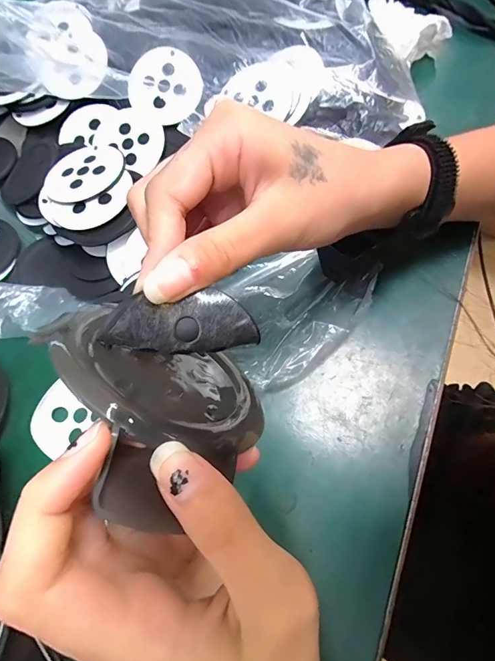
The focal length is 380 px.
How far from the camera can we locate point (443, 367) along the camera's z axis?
26.7 centimetres

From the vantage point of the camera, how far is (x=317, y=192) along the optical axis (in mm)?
157

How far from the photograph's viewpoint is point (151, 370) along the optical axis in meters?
0.15

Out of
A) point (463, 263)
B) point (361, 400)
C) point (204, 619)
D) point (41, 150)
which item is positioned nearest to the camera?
point (204, 619)

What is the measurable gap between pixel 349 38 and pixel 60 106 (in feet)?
0.82

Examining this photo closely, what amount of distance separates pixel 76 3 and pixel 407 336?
1.357 ft

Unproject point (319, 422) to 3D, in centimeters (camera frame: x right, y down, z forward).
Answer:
(4.9, 6.3, 26.3)

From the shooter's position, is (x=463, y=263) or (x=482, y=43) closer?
(x=463, y=263)

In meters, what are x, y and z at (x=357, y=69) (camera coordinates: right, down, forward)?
(0.086, -0.203, 0.297)

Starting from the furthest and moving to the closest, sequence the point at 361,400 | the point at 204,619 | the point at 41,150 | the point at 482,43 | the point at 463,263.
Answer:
1. the point at 482,43
2. the point at 41,150
3. the point at 463,263
4. the point at 361,400
5. the point at 204,619

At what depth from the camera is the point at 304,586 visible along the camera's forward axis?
116 mm

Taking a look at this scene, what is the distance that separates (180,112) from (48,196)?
12.4 centimetres

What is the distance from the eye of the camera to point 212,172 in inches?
5.89

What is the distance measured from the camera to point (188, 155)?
0.15 metres

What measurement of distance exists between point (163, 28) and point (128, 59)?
4.2 centimetres

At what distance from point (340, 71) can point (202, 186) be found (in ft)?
0.73

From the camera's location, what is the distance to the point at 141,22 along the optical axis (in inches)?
12.88

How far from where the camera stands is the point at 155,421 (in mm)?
128

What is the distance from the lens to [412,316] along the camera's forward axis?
281 millimetres

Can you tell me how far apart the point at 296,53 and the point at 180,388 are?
0.994 ft

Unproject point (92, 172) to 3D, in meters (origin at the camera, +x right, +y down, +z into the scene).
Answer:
(-0.115, -0.118, 0.287)

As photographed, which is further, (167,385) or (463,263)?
(463,263)

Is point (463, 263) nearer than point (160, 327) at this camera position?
No
